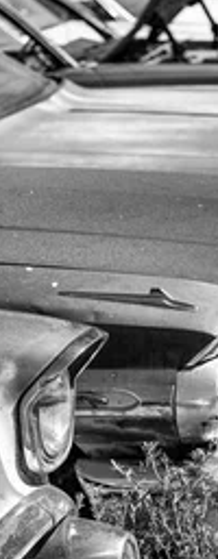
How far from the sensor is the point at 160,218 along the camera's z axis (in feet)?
15.4

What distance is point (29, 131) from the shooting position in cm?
632

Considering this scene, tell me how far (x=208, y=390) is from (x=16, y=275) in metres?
0.59

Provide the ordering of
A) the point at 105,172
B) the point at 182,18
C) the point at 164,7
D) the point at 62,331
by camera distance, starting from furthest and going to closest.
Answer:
1. the point at 182,18
2. the point at 164,7
3. the point at 105,172
4. the point at 62,331

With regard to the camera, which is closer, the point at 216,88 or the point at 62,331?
the point at 62,331

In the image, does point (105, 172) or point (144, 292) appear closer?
point (144, 292)

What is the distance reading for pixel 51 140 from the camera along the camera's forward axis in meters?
6.21

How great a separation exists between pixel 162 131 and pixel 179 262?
2122 millimetres

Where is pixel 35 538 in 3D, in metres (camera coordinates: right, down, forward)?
(-0.14, 0.49, 3.17)

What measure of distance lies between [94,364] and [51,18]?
6.42 meters

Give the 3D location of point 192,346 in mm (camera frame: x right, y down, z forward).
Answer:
(203, 163, 4048)

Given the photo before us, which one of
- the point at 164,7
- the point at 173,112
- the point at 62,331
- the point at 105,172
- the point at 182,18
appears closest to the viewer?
the point at 62,331

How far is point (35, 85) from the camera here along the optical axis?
680 cm

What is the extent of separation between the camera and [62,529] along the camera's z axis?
10.9 ft

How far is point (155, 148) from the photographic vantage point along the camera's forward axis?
20.1ft

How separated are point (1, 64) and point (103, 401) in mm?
2965

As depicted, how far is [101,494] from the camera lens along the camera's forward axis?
13.6 feet

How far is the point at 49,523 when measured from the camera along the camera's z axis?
3245mm

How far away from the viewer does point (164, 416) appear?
163 inches

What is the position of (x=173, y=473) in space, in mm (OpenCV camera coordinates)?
(156, 471, 4049)

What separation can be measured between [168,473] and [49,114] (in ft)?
9.25

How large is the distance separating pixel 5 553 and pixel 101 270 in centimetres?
132

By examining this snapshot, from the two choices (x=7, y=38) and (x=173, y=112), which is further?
(x=7, y=38)
